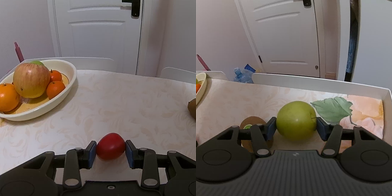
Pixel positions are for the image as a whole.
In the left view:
open gripper how much for the small red tomato seen at (111, 146) in cm? Just the number.
3.4
Which is the more faraway one, the small red tomato seen at (111, 146) or the big apple seen at (31, 80)?
big apple
